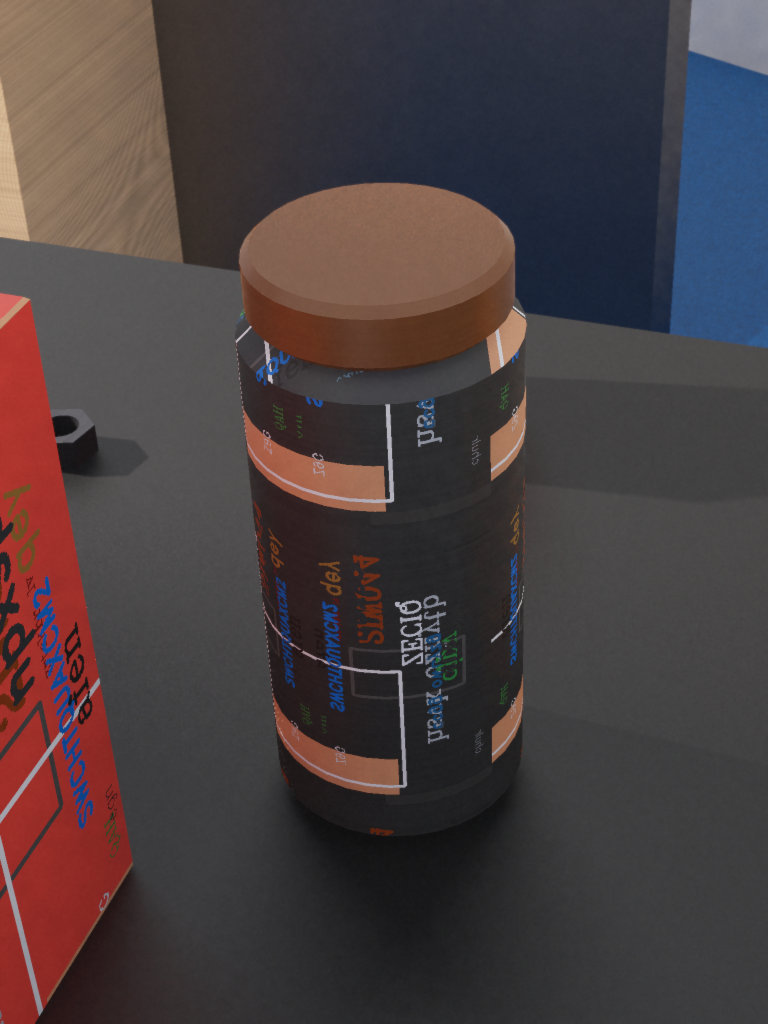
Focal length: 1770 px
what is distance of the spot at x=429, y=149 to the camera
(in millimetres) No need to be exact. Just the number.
2067

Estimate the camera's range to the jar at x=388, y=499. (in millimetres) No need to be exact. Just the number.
363

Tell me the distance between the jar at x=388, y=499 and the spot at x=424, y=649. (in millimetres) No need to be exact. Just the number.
42

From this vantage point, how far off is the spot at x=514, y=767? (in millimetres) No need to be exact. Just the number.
435

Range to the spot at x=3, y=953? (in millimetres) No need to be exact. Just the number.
370

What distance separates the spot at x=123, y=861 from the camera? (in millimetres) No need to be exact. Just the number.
420

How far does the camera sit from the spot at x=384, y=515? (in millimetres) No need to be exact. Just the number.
366

